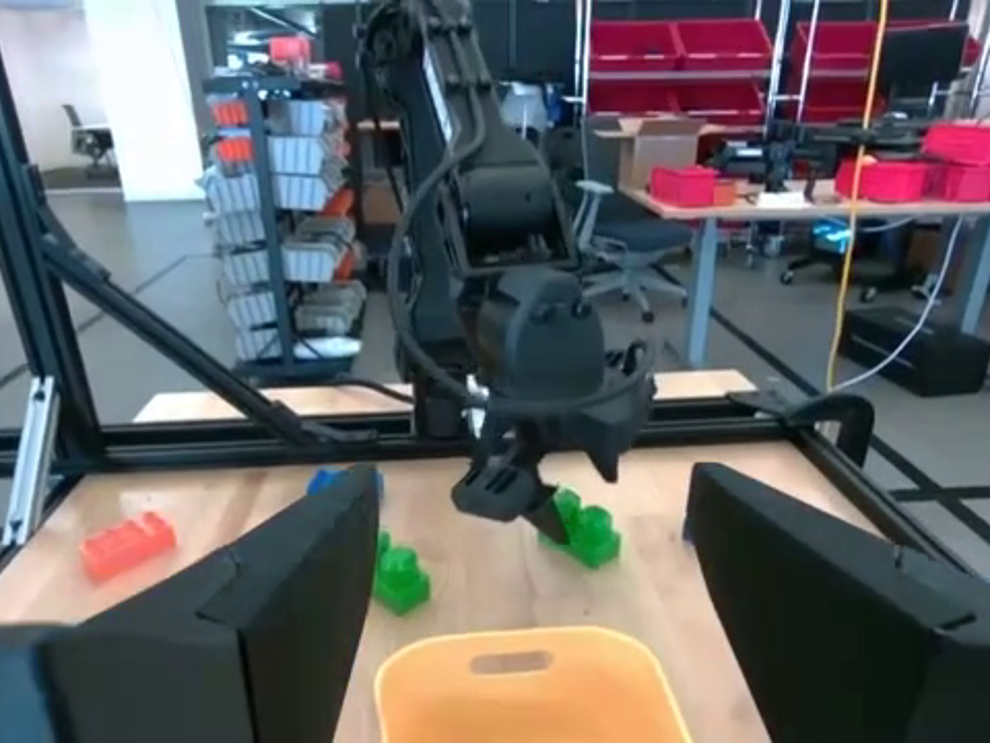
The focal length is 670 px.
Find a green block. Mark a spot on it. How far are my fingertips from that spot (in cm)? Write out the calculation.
Where the fingertips would meet: pixel (533, 487), depth ~ 10.9 cm
Green block: pixel (592, 545), depth ~ 51.0 cm
Ahead = object depth - fingertip depth = 51.0 - 10.9 = 40.1 cm
Right of the fingertips ~ 8.5 cm
Down from the fingertips ~ 11.3 cm
Total distance = sqrt(ahead**2 + right**2 + down**2) = sqrt(40.1**2 + 8.5**2 + 11.3**2) = 42.5 cm
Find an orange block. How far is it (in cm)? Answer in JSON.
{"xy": [124, 545], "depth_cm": 51.7}
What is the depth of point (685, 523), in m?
0.545
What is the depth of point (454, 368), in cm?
61.8
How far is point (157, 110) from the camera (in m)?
4.733
